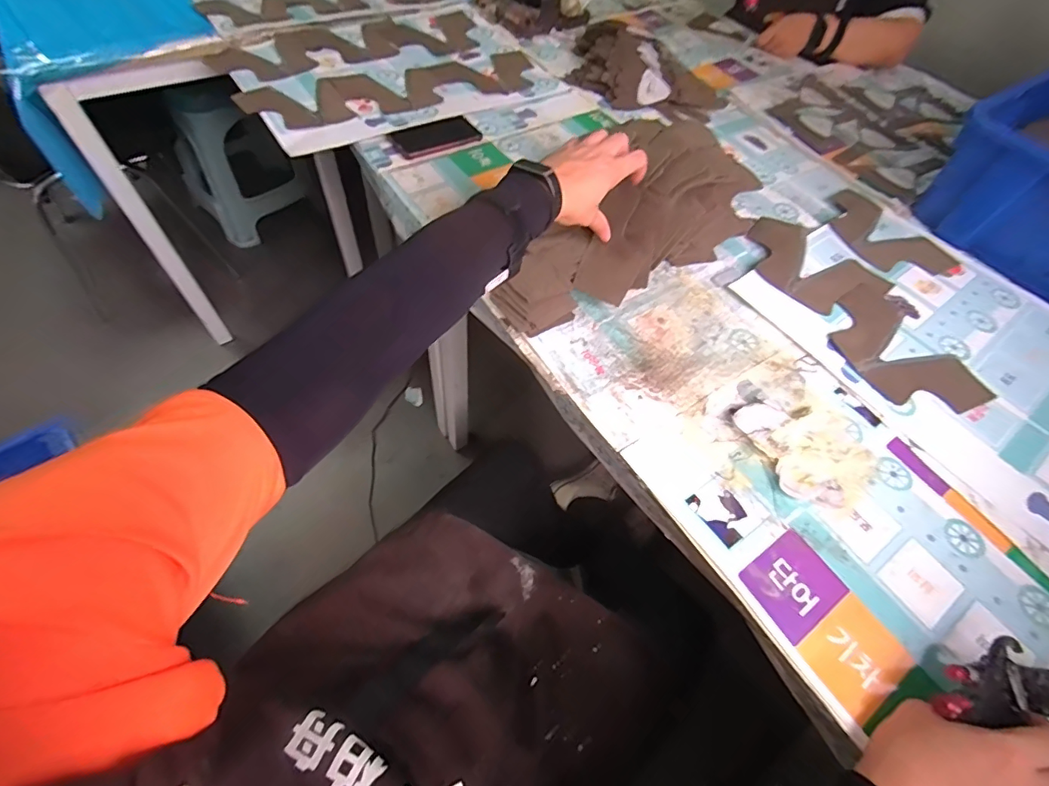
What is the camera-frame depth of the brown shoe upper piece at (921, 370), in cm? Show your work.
Edges: (841, 296), (963, 413)
Physical size parallel to the image plane ≈ 21.3 cm
Size in pixels = √((963 − 841)² + (413 − 296)²) = 169 px
Focal length ≈ 490 px
Distance from the camera = focal length × physical size / size in pixels = 490 × 21.3 / 169 = 61.8 cm
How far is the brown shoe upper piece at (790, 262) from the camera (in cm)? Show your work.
Edges: (760, 218), (879, 294)
Physical size parallel to the image plane ≈ 19.9 cm
Size in pixels = √((879 − 760)² + (294 − 218)²) = 141 px
Distance from the camera = focal length × physical size / size in pixels = 490 × 19.9 / 141 = 69.2 cm
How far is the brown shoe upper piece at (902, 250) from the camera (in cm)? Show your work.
Edges: (831, 197), (948, 275)
Physical size parallel to the image plane ≈ 21.3 cm
Size in pixels = √((948 − 831)² + (275 − 197)²) = 141 px
Distance from the camera = focal length × physical size / size in pixels = 490 × 21.3 / 141 = 74.0 cm
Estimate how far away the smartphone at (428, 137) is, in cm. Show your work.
Edges: (394, 147), (474, 126)
Physical size parallel to the image plane ≈ 13.5 cm
Size in pixels = √((474 − 394)² + (147 − 126)²) = 83 px
Distance from the camera = focal length × physical size / size in pixels = 490 × 13.5 / 83 = 79.7 cm
